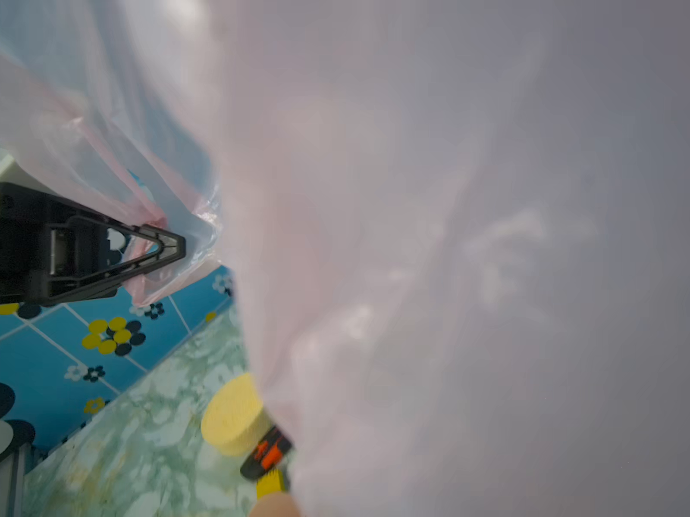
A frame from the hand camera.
far object the pale yellow disc vs the surface at (x=50, y=401): surface at (x=50, y=401)
depth of the surface at (x=89, y=409) (millimeters): 645
